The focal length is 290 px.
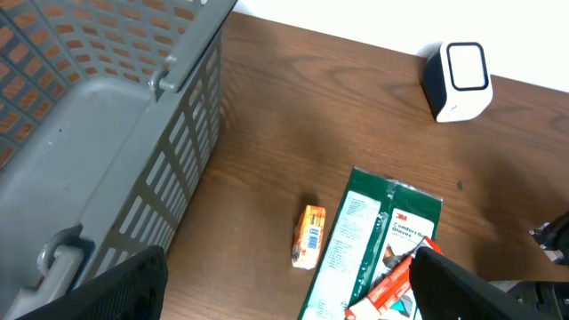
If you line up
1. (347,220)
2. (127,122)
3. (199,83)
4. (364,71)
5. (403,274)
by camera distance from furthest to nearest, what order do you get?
1. (364,71)
2. (127,122)
3. (347,220)
4. (403,274)
5. (199,83)

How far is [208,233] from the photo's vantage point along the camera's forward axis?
399mm

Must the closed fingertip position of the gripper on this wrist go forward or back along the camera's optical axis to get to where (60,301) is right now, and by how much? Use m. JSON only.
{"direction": "back", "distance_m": 0.035}

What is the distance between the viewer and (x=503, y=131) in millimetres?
529

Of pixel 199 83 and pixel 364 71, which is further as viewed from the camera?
pixel 364 71

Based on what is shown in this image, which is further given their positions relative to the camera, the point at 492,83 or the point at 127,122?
the point at 492,83

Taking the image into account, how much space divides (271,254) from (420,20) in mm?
479

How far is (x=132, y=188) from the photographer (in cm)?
16.6

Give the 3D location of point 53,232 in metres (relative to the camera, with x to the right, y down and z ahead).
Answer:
(-0.301, 0.095, 0.371)

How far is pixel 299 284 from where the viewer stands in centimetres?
38.6

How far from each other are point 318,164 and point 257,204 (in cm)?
11.7

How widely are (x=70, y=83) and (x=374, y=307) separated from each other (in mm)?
537

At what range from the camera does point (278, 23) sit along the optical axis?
576 mm

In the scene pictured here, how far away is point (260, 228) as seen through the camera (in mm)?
410

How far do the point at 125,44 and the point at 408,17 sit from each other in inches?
18.33

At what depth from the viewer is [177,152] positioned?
0.248 metres

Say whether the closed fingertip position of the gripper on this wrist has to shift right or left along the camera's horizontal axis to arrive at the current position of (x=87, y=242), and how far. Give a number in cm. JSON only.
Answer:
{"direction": "left", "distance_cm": 10.3}

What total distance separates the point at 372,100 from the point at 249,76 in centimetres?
22.5

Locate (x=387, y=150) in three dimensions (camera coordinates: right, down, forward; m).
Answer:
(0.170, -0.015, 0.484)

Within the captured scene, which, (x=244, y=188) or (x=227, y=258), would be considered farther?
(x=244, y=188)

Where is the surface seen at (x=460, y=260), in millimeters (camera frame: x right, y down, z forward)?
(258, 149, 422)

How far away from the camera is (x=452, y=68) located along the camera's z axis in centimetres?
47.5

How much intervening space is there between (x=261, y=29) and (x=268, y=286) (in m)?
0.462

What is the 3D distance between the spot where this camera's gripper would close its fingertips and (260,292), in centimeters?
31.6

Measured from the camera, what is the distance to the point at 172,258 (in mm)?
382

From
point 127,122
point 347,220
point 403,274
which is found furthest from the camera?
point 127,122

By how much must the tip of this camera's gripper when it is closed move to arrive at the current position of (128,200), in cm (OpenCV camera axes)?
(-8.9, -1.0, 6.9)
